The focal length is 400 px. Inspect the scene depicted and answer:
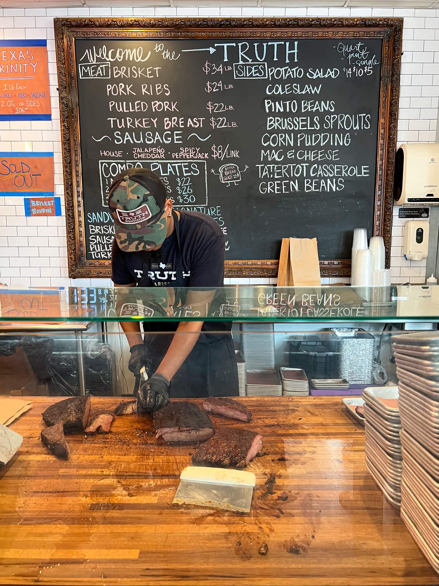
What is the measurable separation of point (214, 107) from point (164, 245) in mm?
2008

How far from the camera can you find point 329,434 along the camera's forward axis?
1139 mm

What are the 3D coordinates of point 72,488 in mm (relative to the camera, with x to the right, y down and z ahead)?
(-371, 492, 1006)

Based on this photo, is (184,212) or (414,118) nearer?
(184,212)

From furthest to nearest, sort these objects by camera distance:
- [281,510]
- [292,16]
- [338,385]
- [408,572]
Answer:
[292,16] > [338,385] > [281,510] > [408,572]

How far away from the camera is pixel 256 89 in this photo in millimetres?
3404

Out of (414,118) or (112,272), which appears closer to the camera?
(112,272)

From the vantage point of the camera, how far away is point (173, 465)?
1068mm

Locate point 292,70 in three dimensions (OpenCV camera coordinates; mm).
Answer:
(616, -1882, 3379)

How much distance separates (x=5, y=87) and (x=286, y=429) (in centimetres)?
372

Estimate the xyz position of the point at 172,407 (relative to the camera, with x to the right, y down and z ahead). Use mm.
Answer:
(-144, 350, 1226)

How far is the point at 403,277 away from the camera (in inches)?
144

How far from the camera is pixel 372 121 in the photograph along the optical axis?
3.46 meters

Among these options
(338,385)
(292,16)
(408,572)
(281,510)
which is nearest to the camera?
(408,572)

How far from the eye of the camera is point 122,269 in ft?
6.90

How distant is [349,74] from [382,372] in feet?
10.4

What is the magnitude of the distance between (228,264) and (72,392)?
8.07 ft

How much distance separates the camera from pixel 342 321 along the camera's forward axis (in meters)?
1.01

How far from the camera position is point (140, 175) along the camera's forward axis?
5.30 feet

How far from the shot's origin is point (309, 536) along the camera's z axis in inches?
34.7

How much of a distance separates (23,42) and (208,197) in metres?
2.00

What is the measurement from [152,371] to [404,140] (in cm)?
331

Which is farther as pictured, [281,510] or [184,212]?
[184,212]
